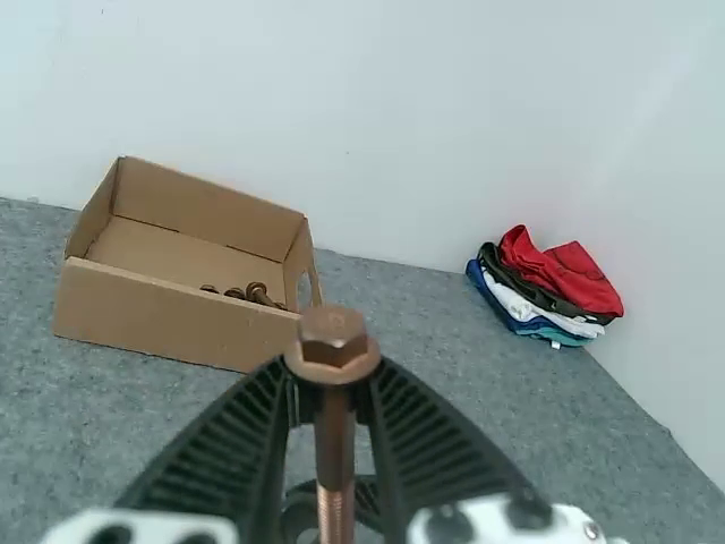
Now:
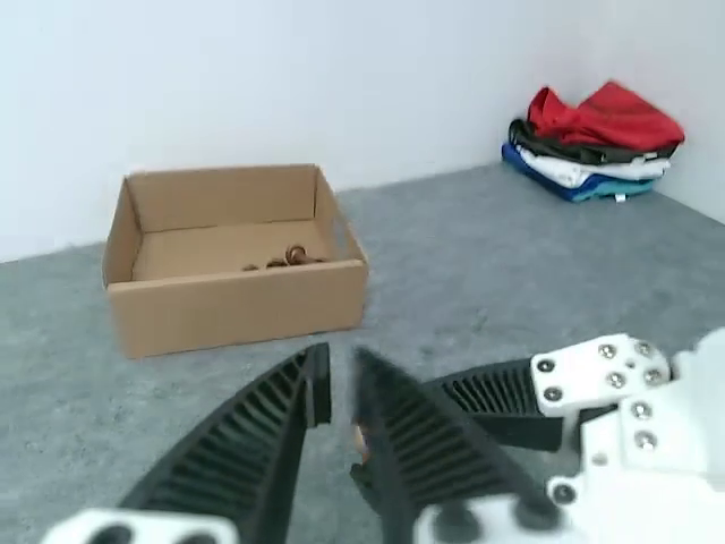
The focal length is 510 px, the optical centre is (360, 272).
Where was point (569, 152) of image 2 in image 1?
[526, 289]
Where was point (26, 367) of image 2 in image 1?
out of view
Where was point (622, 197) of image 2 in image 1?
[557, 345]
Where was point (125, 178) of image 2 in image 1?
[119, 158]
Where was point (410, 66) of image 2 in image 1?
[417, 162]
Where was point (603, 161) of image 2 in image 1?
[552, 308]
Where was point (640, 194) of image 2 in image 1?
[572, 348]
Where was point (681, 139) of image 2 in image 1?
[619, 314]
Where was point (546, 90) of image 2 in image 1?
[522, 227]
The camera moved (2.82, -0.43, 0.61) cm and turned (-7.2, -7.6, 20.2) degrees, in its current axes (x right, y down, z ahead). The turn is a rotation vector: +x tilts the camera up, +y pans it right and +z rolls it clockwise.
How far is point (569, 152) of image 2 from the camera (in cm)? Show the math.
Same point in image 1: (526, 289)
Lens distortion: small
With the camera's turn undone = (526, 289) rotated by (7.2, 7.6, -20.2) degrees = (589, 150)
Shift in x = 589 − 569 = 20 px
Pixels from centre = 589 − 360 = 229 px
Depth = (focal length × move right − pixels from centre × move ahead) / shift = (510 × 2.82 − 229 × 0.61) / 20 = (1438.2 − 139.69) / 20 = 1298.51 / 20 = 64.9 cm
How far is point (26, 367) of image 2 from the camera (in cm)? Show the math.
Same point in image 1: out of view, so can't triangulate
Depth ≈ 37.3 cm
